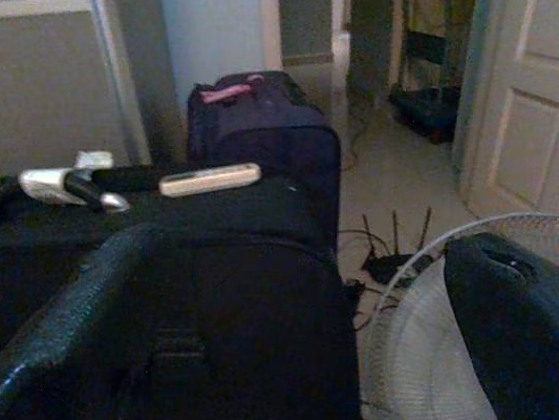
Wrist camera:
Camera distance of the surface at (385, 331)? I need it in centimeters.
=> Approx. 61.8 cm
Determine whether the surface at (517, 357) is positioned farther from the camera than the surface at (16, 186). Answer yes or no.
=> No
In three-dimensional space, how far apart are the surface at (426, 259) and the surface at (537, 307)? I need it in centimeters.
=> Approx. 56.8 cm
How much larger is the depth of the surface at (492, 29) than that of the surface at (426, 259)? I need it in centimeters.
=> Approx. 72.4 cm
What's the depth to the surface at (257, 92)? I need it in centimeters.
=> Approx. 81.9 cm
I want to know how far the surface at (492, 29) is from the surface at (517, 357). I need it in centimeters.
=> Approx. 151.9 cm
